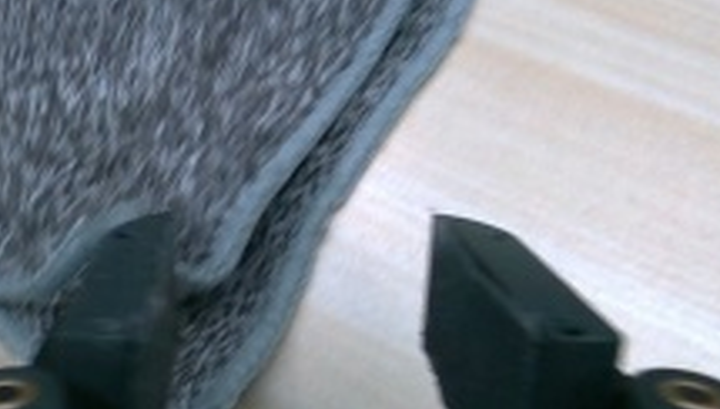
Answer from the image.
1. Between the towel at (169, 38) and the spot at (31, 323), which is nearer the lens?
The spot at (31, 323)
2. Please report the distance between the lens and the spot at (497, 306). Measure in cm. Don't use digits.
Eight centimetres
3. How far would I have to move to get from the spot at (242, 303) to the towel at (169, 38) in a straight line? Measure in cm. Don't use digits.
Seven centimetres
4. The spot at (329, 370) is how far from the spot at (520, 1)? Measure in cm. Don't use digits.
Eleven centimetres
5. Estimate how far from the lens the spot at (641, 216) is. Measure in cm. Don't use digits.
Sixteen centimetres
